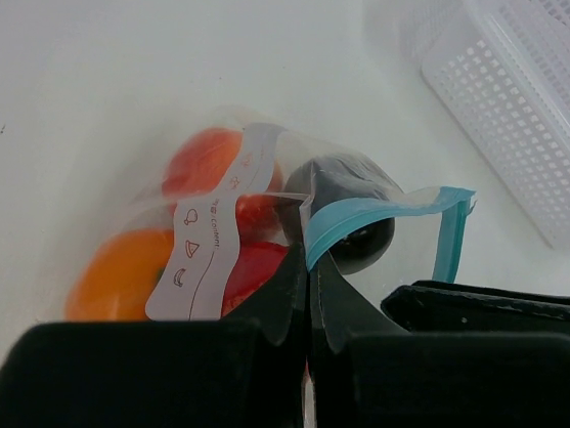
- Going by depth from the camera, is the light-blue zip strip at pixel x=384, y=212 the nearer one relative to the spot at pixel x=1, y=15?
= yes
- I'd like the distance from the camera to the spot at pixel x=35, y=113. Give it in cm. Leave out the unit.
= 25.9
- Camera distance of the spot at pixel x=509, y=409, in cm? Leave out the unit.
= 2.9
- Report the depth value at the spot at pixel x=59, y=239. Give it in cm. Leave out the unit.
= 24.9
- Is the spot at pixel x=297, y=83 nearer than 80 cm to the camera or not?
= yes
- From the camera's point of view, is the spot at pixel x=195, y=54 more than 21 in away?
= no
